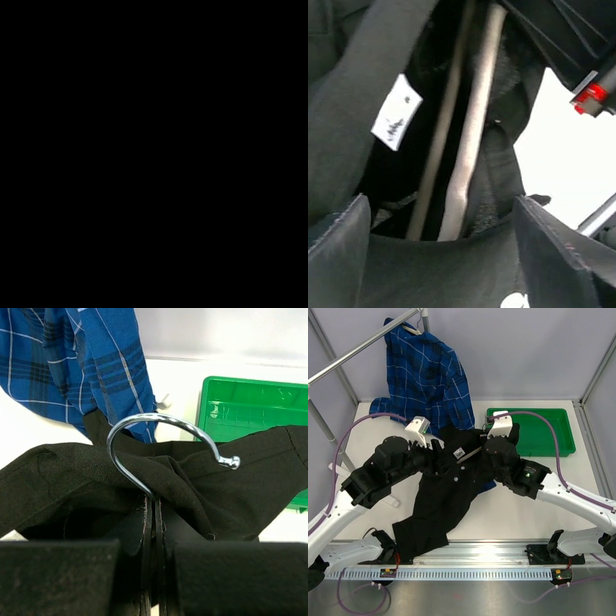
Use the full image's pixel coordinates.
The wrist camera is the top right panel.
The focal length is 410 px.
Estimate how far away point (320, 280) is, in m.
0.092
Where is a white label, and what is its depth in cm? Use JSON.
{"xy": [395, 110], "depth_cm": 19.8}
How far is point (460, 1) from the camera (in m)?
0.227
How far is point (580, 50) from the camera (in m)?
0.206
